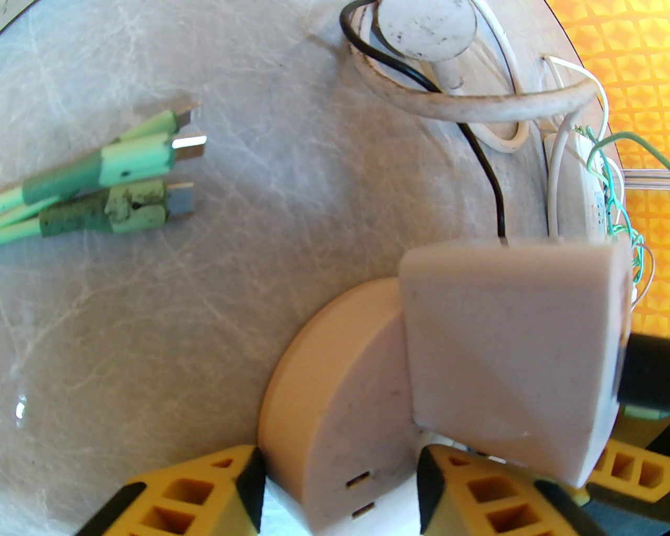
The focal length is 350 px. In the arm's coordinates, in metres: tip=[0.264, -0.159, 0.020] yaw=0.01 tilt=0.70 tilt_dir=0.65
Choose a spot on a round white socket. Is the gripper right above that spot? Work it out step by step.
Round white socket: pixel (324, 398)
Where the gripper would land: (312, 441)
Error right in the picture ≈ -0.005 m, after correcting for the viewing angle (in raw pixels, the point is right of the landing spot)
Error up in the picture ≈ 0.020 m
Picture right, in the arm's axes = (cos(yaw), sin(yaw)) = (cos(0.01), sin(0.01)) = (1.000, 0.010)
Picture up, in the arm's axes = (-sin(yaw), cos(yaw)) = (-0.010, 1.000)
Move = error right × picture right + error up × picture up = -0.005 × (1.000, 0.010) + 0.020 × (-0.010, 1.000) = (-0.005, 0.020) m
Target = tip + move = (0.264, -0.159) + (-0.005, 0.020) = (0.259, -0.139) m
Distance to move = √((-0.005)² + 0.020²) = 0.021 m
Lined up (within 0.02 m)? 0.021 ≥ 0.02, so no
